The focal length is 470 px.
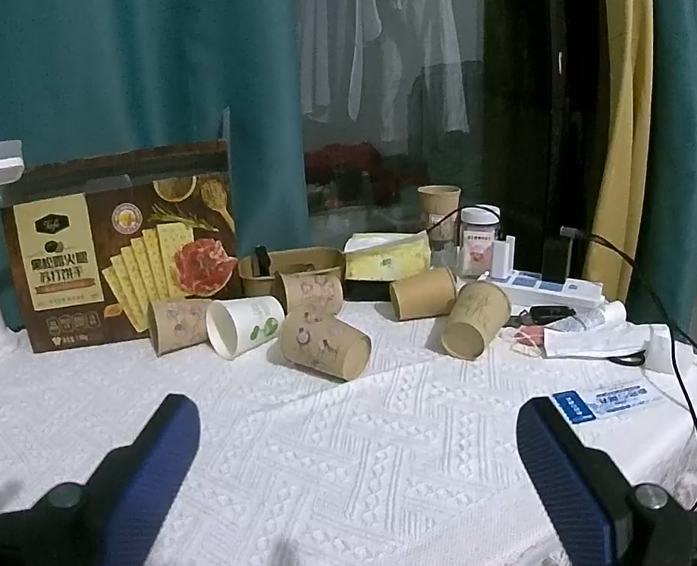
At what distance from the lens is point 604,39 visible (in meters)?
0.912

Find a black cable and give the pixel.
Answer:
(685, 398)

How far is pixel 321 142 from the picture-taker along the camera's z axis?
43.47 inches

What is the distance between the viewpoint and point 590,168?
1.060 m

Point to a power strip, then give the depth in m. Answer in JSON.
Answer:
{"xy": [554, 289], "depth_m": 0.650}

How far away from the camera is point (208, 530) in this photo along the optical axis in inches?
12.35

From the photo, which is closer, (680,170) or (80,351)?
(80,351)

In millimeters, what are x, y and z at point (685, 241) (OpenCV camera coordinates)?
(797, -94, 888)

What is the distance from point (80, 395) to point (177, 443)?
480mm

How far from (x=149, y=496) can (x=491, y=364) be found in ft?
1.613

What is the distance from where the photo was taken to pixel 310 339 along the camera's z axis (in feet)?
1.660

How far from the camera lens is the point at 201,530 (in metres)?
0.313

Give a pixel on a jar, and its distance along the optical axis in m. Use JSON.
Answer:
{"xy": [478, 234], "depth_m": 0.746}

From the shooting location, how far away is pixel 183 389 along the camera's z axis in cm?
50.5

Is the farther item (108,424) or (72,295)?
(72,295)

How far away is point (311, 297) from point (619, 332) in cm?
41.5

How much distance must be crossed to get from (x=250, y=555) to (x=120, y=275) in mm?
431

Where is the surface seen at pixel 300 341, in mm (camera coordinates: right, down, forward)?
(-53, 65, 510)

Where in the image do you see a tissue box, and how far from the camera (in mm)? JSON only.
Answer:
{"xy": [387, 257], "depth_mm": 681}

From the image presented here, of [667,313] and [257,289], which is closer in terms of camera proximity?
[257,289]

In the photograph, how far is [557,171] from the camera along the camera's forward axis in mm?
1130
